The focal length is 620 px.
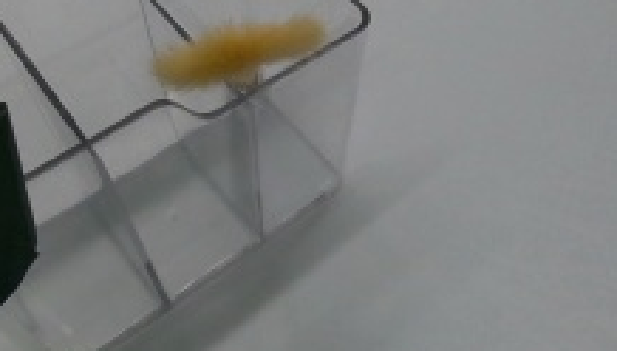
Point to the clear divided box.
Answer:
(83,148)

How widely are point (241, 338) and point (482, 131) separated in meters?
0.130

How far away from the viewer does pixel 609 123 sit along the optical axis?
26.0 cm

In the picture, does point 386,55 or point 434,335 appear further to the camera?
point 386,55

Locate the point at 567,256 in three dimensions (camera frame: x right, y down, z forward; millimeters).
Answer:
(96, 30, 228)

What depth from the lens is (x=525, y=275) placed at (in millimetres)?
223

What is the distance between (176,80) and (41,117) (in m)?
0.111

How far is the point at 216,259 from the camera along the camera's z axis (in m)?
0.217

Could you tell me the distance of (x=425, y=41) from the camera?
0.933 feet

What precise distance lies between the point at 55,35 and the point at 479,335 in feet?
0.548

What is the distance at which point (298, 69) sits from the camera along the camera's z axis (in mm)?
159

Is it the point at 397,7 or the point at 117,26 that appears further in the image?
the point at 397,7

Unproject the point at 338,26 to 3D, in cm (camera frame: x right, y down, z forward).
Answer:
(0.9, -4.4, 18.2)

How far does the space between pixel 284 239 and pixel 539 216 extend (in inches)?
3.86

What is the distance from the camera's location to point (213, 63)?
101 millimetres

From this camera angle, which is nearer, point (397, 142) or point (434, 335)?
point (434, 335)

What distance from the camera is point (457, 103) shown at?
0.265 m

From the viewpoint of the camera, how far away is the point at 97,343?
0.675 ft
